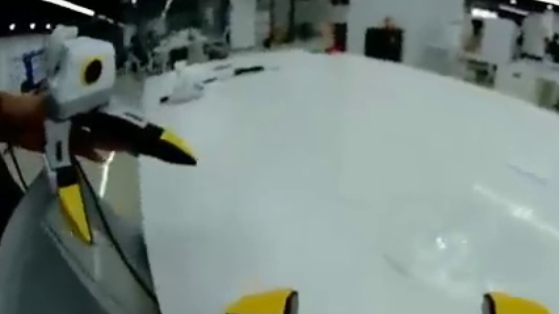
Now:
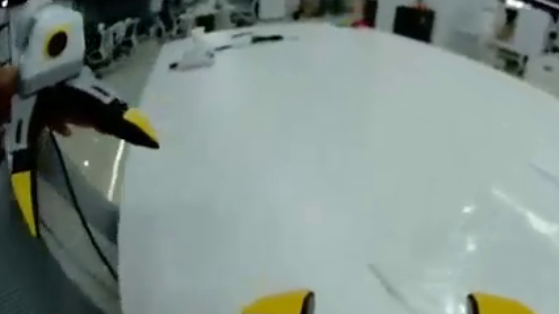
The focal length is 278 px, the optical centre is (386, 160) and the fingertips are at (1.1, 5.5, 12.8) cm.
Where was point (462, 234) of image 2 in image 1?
[451, 230]
